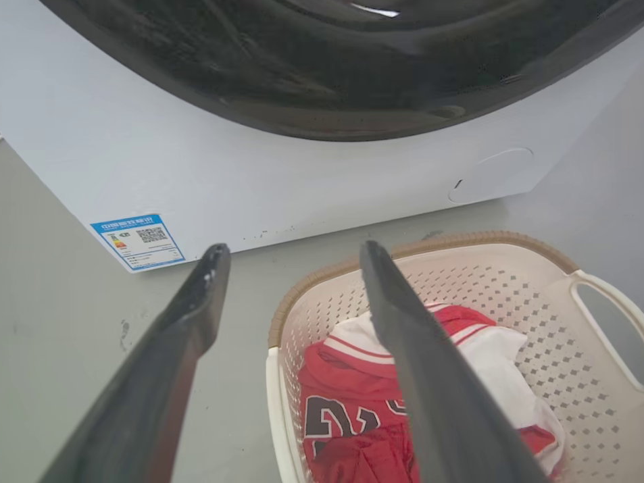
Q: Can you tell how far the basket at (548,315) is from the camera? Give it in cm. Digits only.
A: 35.5
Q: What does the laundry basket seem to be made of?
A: It seems to be made of plastic.
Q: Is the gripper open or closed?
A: The gripper is open, with a gap between its fingers.
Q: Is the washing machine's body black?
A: No, it's white.
